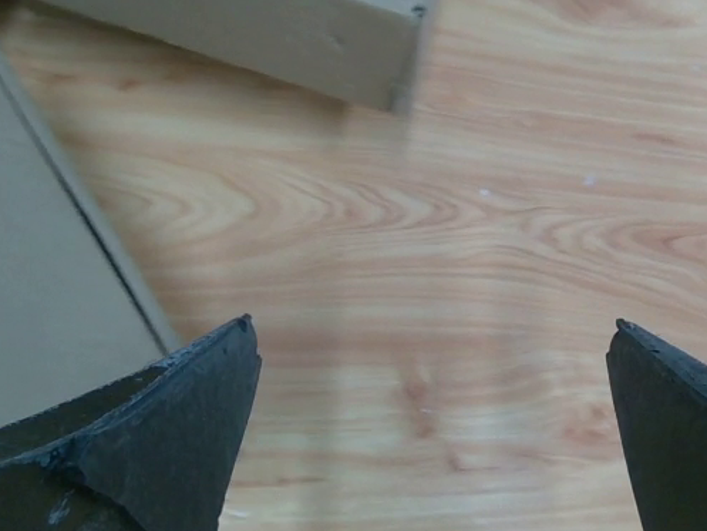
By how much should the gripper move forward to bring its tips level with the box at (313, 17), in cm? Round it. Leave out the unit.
12
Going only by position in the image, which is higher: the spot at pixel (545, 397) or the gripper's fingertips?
the gripper's fingertips
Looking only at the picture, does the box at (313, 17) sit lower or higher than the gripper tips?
higher
